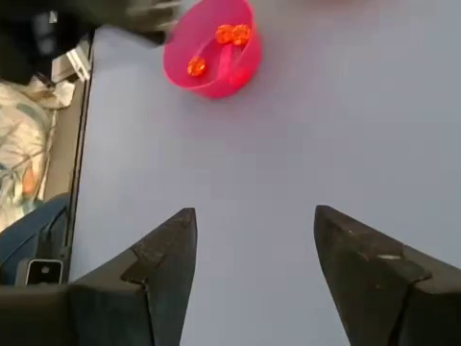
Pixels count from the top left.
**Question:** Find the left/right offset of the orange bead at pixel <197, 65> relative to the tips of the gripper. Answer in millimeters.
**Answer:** left 41 mm

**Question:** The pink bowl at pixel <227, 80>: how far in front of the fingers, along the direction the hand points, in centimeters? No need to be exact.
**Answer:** about 24 cm

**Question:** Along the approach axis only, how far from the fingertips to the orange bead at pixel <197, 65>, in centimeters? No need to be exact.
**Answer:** about 31 cm

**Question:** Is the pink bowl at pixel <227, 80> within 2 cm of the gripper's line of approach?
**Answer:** no

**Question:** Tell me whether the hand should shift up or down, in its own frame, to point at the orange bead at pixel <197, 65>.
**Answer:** up

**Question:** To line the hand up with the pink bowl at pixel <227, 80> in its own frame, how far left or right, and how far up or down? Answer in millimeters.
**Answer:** left 5 mm; up 31 mm

